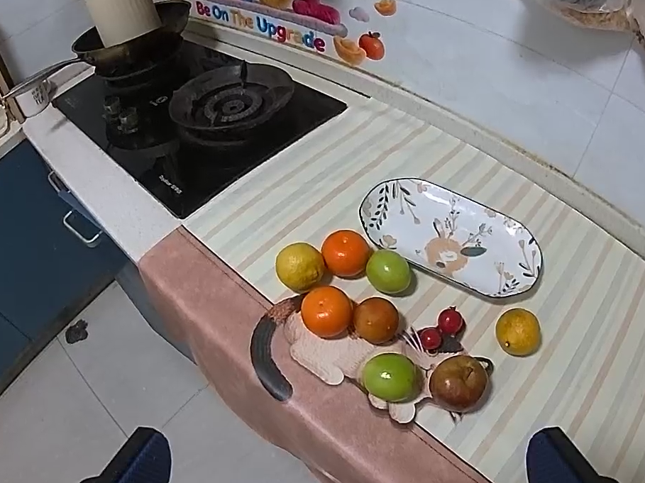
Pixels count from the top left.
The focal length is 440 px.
**From the camera's view, does putting your hand on the right side of the brownish fruit at pixel x=376, y=320 and pushing move the brownish fruit at pixel x=376, y=320 toward the lone yellow citrus at pixel x=518, y=330?**
no

**Moving a pointer rightward across the image, is the brownish fruit at pixel x=376, y=320 reached after the lone yellow citrus at pixel x=518, y=330?**
no

